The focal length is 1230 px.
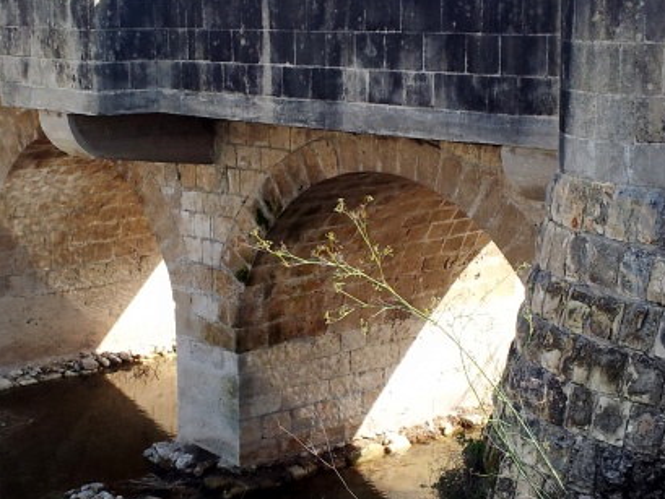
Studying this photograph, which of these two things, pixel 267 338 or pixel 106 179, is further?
pixel 106 179

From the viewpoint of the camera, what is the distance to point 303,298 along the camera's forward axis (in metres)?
10.0

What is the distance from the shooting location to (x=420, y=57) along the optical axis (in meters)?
6.76

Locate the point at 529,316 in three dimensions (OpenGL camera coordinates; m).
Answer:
(0.90, -0.30, -5.67)

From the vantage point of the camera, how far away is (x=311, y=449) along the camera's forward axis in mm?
10300

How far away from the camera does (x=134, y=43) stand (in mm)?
8413

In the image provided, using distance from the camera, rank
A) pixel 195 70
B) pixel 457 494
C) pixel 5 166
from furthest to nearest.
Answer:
pixel 5 166 → pixel 195 70 → pixel 457 494

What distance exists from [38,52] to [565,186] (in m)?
4.67

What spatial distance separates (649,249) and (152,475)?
6160 mm

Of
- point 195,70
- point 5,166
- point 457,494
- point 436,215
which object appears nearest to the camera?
point 457,494

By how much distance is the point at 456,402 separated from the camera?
1156 centimetres

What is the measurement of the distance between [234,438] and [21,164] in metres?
3.48

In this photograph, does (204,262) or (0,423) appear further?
(0,423)

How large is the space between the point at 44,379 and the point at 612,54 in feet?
29.8

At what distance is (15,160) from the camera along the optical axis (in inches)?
448

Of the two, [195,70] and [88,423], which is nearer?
[195,70]

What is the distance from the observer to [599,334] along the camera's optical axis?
5.26m

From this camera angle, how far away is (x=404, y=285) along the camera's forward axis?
34.0ft

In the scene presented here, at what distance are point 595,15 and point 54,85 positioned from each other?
15.3 ft

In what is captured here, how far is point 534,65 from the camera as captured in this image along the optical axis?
6206 millimetres

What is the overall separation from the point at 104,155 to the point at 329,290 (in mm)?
2318

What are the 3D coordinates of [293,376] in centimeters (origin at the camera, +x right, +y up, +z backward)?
(-33, -105, -1025)

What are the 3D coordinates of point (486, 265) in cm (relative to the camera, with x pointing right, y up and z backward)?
(136, -14, -1091)
